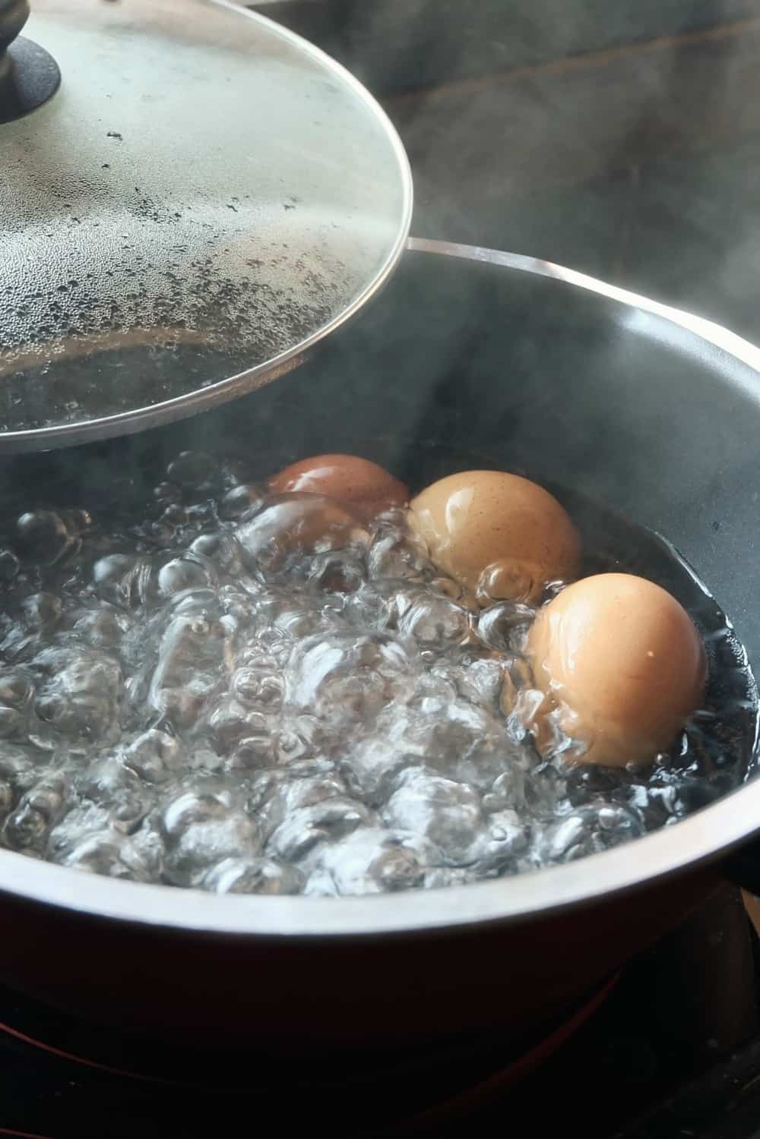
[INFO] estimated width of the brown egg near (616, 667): 42 millimetres
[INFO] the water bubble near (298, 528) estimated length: 35 millimetres
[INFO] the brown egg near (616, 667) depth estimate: 403 millimetres
